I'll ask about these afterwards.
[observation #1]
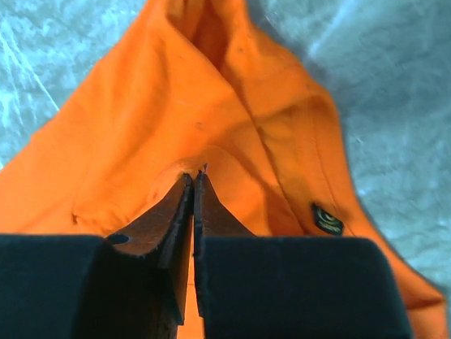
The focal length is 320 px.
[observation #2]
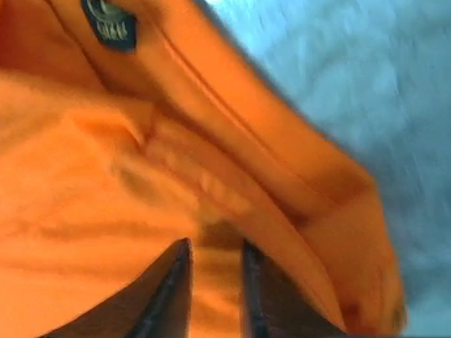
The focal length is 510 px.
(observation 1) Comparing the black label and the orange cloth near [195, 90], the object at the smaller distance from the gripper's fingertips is the orange cloth.
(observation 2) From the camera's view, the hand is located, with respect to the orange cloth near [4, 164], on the right.
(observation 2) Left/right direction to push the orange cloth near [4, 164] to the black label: right.
